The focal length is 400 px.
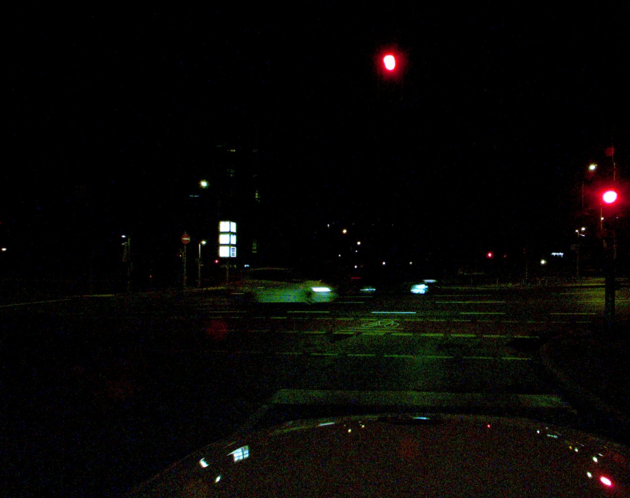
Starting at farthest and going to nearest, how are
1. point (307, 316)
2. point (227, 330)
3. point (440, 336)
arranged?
point (307, 316) → point (227, 330) → point (440, 336)

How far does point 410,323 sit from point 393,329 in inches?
43.5

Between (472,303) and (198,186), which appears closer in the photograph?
(472,303)

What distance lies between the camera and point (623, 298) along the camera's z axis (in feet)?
47.7

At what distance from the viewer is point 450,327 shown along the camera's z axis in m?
9.53

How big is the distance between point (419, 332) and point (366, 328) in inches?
58.1

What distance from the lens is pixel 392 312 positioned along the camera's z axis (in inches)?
519

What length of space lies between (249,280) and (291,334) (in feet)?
25.0

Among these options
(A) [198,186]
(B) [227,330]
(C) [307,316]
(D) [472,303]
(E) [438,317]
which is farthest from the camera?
(A) [198,186]

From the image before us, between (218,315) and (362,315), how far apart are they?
15.4ft

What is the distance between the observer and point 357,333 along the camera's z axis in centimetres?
909

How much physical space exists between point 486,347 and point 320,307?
902 cm

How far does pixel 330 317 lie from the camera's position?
12.2 m

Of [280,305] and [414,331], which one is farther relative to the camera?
[280,305]

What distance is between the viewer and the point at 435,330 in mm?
9224

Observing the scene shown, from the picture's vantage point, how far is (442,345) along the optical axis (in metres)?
7.48

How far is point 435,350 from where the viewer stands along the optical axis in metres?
7.01

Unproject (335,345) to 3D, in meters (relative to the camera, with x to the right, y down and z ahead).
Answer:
(0.41, 1.89, 7.83)

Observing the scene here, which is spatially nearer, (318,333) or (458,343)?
(458,343)

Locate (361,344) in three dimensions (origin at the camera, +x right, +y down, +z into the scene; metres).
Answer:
(0.94, 1.88, 7.82)

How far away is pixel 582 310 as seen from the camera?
11.9 m

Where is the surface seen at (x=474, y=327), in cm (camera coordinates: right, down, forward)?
(400, 198, 936)

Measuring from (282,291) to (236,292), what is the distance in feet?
6.15
